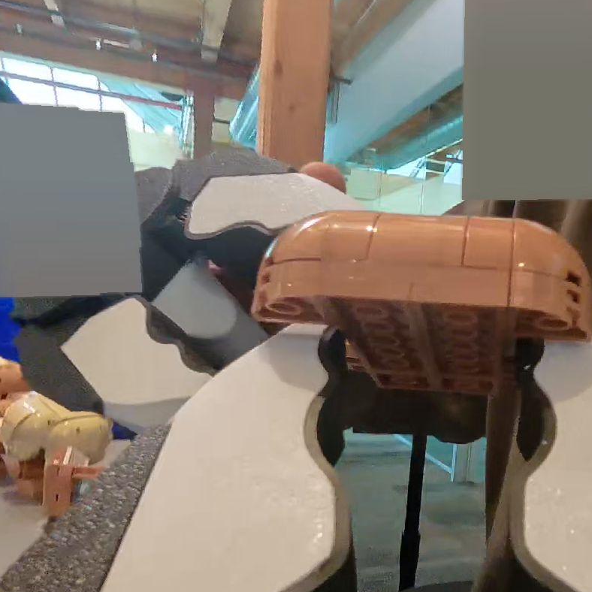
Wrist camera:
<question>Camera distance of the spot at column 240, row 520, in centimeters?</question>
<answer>Approximately 7.8cm.</answer>
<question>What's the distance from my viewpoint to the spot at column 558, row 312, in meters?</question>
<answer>That's 0.095m.</answer>
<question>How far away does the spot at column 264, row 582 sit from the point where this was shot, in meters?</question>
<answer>Its depth is about 0.069m.</answer>
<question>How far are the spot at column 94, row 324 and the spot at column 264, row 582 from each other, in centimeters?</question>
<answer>Just about 15.4cm.</answer>
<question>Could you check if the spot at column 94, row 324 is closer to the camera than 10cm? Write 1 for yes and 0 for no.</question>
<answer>0</answer>
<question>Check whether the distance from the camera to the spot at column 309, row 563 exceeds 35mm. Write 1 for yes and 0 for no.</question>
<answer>1</answer>
